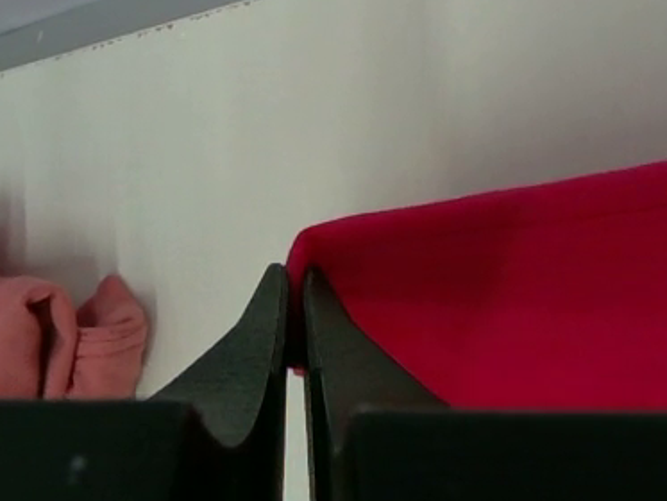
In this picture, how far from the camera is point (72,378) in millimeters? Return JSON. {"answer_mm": 242}
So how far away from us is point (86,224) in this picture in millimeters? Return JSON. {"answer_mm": 275}
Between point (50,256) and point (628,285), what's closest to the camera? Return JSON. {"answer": "point (628,285)"}
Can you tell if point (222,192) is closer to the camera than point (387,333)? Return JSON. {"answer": false}
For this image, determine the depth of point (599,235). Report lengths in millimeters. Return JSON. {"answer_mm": 146}
